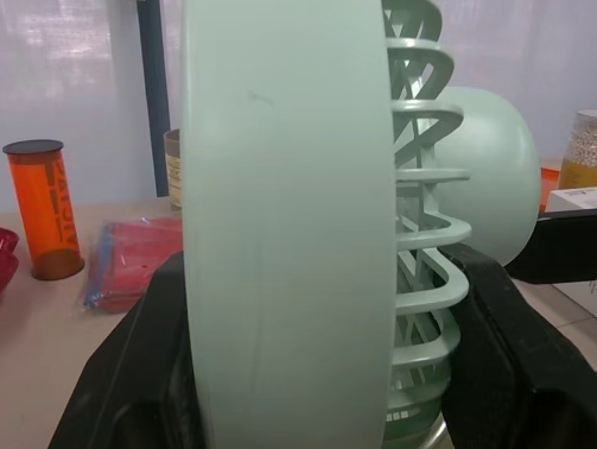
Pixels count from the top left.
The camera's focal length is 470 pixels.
Comparing the cage at (292, 210) and the spot at pixel (65, 187), the more distant object is the spot at pixel (65, 187).
Comparing the spot at pixel (152, 146) and the spot at pixel (160, 318), the more distant object is the spot at pixel (152, 146).
Comparing the spot at pixel (584, 324) and the spot at pixel (458, 254), the more distant object is the spot at pixel (584, 324).
The z-distance from the camera to the spot at pixel (204, 365) is 2.3 inches.
Looking through the camera, the spot at pixel (467, 271) is about 2.9 inches away.
The vector from the spot at pixel (204, 365) to the cage at (292, 210) has a length of 0.9 inches.
Going straight from the spot at pixel (467, 271) to the spot at pixel (458, 254) covers 0.2 inches.
Going straight from the spot at pixel (65, 187) to the spot at pixel (160, 318) covers 17.0 inches.
